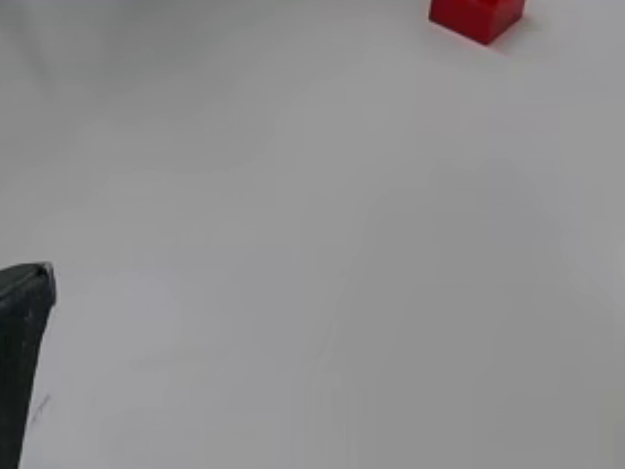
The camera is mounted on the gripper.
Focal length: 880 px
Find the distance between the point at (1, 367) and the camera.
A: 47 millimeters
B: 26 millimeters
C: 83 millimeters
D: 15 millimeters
C
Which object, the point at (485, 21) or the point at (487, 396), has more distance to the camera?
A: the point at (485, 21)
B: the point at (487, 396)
A
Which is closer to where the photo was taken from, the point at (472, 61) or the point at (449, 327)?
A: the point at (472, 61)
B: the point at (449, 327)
B
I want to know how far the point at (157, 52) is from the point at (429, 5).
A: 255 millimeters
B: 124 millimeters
B
